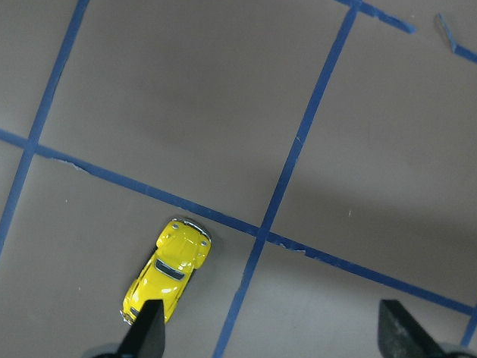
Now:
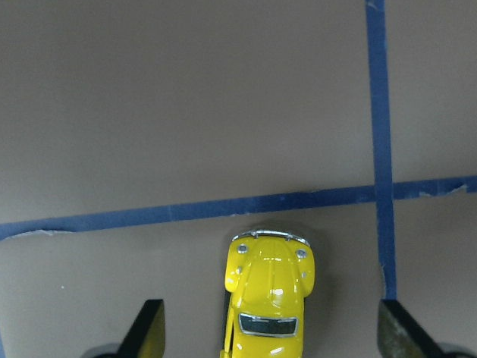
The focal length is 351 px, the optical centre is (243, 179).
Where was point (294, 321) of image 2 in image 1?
[183, 275]
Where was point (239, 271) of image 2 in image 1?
[167, 237]
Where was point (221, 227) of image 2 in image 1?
[170, 211]
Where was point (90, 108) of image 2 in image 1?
[134, 116]
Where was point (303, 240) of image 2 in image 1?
[209, 238]
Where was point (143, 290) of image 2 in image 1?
[110, 224]
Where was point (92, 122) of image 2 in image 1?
[131, 123]
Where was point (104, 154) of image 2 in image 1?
[128, 142]
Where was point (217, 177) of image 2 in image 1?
[181, 183]
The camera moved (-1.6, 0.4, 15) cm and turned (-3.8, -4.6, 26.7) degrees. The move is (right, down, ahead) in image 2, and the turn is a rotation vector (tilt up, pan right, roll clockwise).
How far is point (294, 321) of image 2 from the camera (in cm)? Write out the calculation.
Match in image 1: (183, 275)
Lens distortion: small
With the camera's turn undone = (183, 275) rotated by (3.8, 4.6, -26.7) degrees = (254, 261)
Disparity in y = 261 - 321 = -60 px
Pixels from centre = 261 - 179 = 82 px
Depth = (focal length * move down - pixels from centre * move ahead) / disparity = (351 * 0.4 - 82 * 15) / (-60) = (140.4 - 1230) / (-60) = -1089.6 / (-60) = 18.2 cm
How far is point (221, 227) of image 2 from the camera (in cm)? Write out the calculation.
Match in image 1: (170, 211)
Lens distortion: small
With the camera's turn undone = (170, 211) rotated by (3.8, 4.6, -26.7) degrees = (215, 211)
Disparity in y = 211 - 227 = -16 px
Pixels from centre = 211 - 179 = 32 px
Depth = (focal length * move down - pixels from centre * move ahead) / disparity = (351 * 0.4 - 32 * 15) / (-16) = (140.4 - 480) / (-16) = -339.6 / (-16) = 21.2 cm
